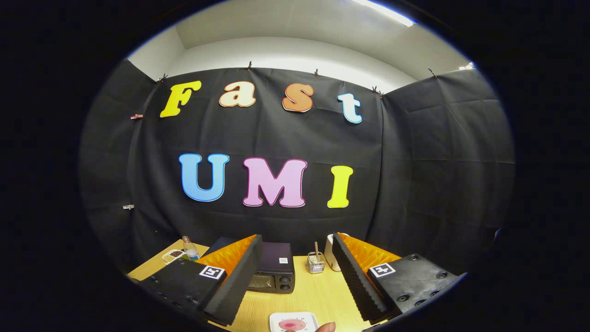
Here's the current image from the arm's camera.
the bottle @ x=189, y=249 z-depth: 41.5 cm
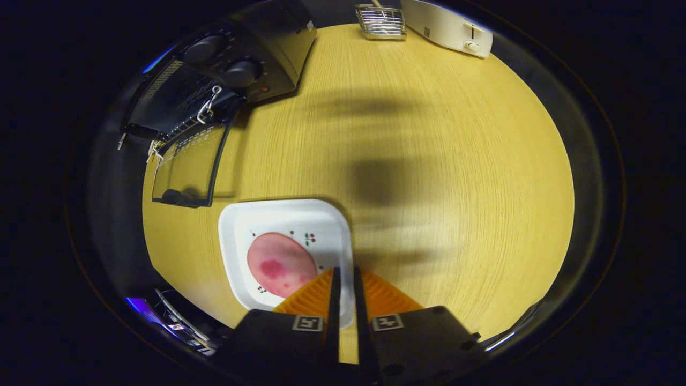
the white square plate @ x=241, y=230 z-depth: 16.6 cm
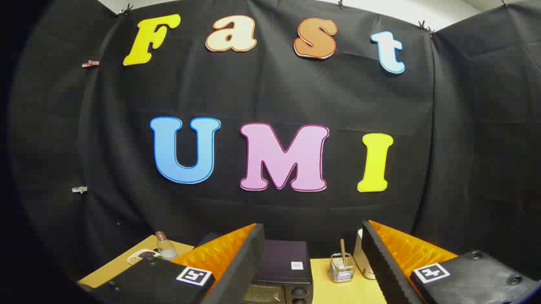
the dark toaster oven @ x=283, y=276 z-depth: 42.9 cm
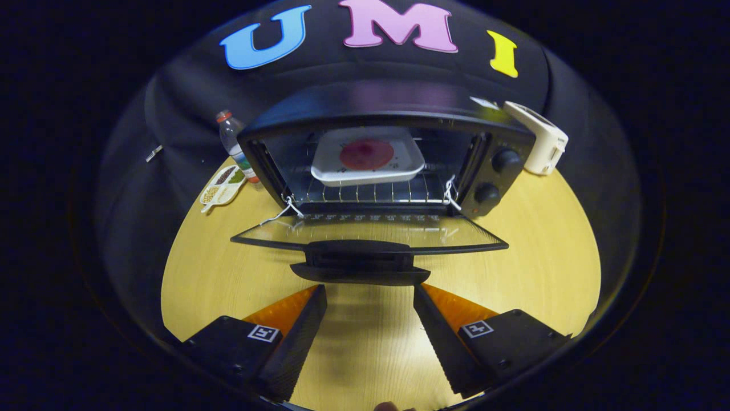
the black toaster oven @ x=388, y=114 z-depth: 13.2 cm
